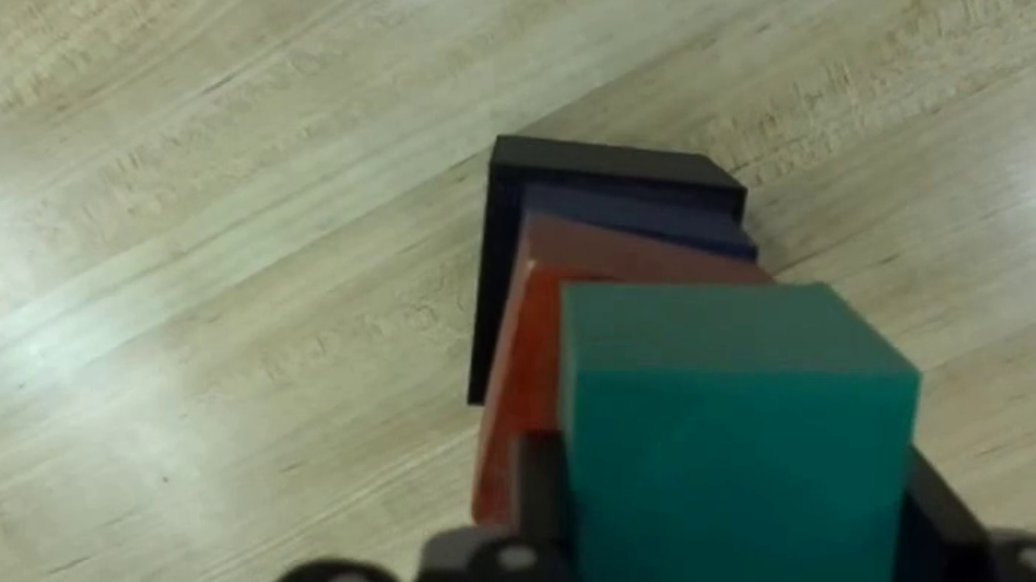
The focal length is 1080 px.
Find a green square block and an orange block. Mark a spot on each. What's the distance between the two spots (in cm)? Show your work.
Green square block: pixel (738, 395), depth: about 14.0 cm
Orange block: pixel (568, 251), depth: about 19.6 cm
Gap in the image plane: about 3.2 cm
Depth gap = 19.6 - 14.0 = 5.6 cm
Distance = sqrt(gap in the image plane^2 + depth gap^2) = sqrt(3.2^2 + 5.6^2) = 6.4 cm
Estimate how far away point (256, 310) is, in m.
0.358
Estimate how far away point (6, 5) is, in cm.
33.3
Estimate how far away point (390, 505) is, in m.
0.378
